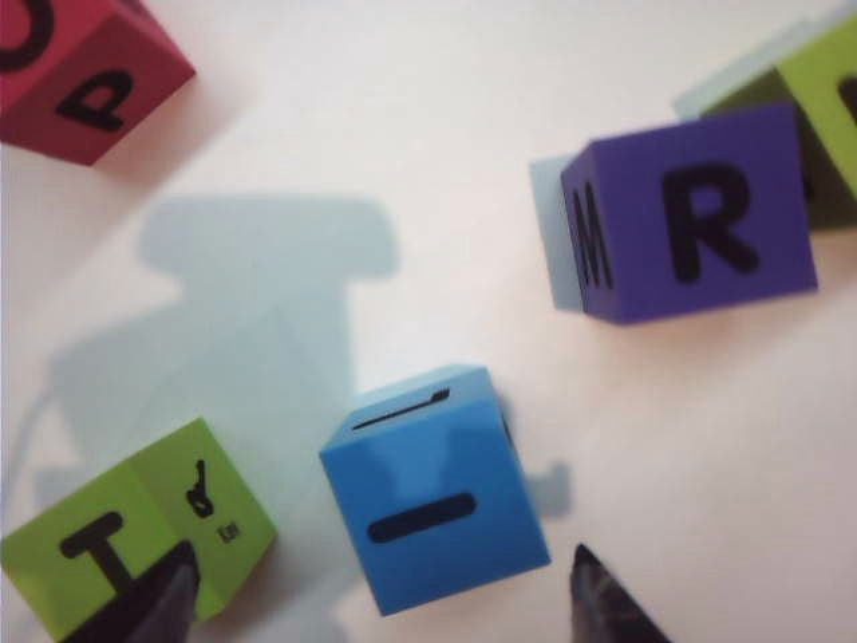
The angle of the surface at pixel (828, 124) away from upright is 87°.
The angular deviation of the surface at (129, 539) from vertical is 89°.
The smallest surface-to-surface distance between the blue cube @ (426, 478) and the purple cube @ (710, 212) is 3.6 centimetres.
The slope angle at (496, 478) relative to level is 0°.
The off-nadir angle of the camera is 7°.
